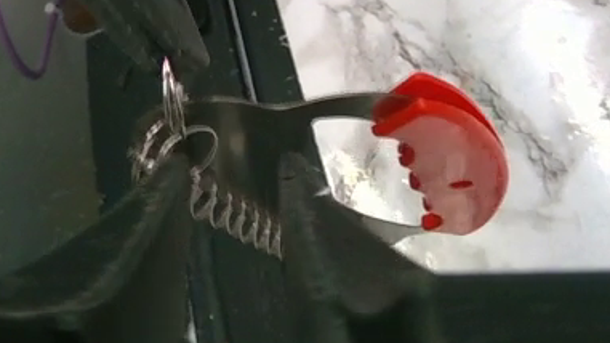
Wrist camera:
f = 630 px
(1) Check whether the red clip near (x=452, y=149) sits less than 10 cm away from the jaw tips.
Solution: yes
